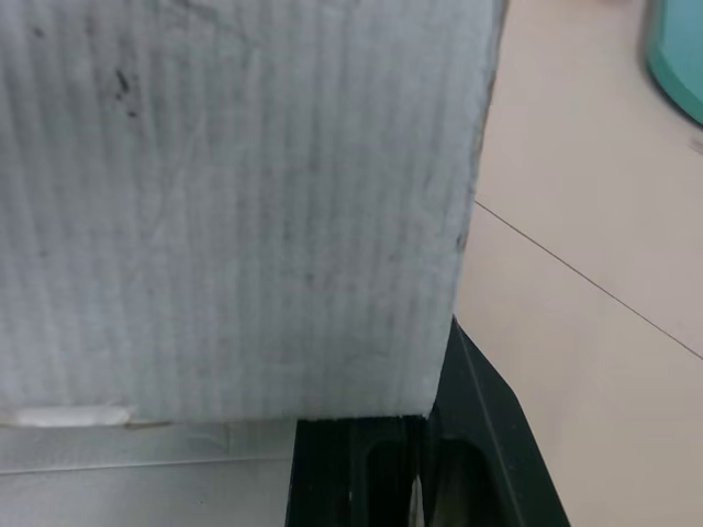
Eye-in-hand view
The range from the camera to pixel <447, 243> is 5.4 centimeters.
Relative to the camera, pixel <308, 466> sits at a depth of 5.5 centimeters.
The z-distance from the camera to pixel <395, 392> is 5.9 centimeters.
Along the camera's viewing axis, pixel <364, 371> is 5.8 centimeters out.
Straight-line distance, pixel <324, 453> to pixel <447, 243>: 3.2 centimeters.
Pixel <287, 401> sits 5.8 centimeters from the camera.
